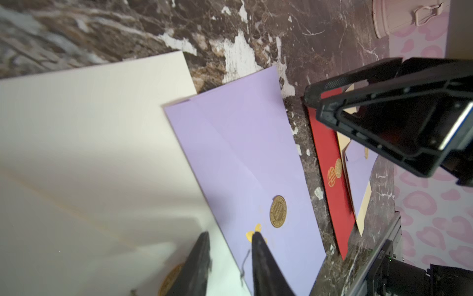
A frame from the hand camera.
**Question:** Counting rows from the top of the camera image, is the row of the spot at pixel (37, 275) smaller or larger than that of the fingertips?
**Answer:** larger

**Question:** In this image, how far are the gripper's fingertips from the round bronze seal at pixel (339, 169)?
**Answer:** 21.0 centimetres

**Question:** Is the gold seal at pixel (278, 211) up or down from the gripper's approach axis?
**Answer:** down

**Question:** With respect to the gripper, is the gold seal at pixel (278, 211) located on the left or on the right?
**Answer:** right

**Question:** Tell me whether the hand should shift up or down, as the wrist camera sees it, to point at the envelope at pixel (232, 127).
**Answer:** up

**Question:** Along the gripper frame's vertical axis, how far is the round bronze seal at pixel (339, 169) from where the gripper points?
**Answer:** down: 4.5 centimetres

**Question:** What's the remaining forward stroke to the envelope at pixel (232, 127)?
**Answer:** 5.1 centimetres

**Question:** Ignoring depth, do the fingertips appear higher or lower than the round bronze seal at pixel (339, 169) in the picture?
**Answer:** lower

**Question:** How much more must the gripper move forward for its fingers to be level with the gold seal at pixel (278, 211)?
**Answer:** 4.8 centimetres

